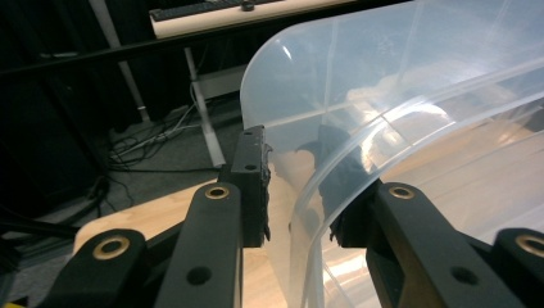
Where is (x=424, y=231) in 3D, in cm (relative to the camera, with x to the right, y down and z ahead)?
(3.4, 1.7, 6.1)

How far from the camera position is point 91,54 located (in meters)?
0.87

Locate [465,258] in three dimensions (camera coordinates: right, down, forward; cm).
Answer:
(3.8, 2.0, 5.4)

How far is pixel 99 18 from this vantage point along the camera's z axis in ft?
5.07

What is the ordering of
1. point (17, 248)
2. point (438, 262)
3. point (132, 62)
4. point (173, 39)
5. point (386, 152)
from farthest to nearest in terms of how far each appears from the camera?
1. point (132, 62)
2. point (17, 248)
3. point (173, 39)
4. point (386, 152)
5. point (438, 262)

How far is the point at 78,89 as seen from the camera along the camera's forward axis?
63.54 inches

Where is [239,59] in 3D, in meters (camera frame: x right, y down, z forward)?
(-0.230, -0.664, 1.955)

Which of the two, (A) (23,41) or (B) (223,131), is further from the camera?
(B) (223,131)

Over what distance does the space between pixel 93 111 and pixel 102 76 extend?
237 mm

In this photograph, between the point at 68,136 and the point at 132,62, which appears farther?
the point at 132,62

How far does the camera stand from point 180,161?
1.62m

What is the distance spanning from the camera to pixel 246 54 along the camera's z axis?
1964 millimetres

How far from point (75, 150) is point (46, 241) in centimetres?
41.4

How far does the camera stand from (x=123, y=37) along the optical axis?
5.346ft

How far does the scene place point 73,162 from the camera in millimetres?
1289

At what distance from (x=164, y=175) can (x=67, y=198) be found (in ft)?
1.52

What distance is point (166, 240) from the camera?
68mm

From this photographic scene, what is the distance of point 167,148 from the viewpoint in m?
1.75

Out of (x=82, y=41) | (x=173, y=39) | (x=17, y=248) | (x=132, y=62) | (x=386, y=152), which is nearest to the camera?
(x=386, y=152)

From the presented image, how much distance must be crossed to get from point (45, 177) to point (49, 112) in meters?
0.33

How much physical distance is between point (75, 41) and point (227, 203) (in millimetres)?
1923

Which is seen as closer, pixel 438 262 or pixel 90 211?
pixel 438 262

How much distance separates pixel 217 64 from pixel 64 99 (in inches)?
37.75
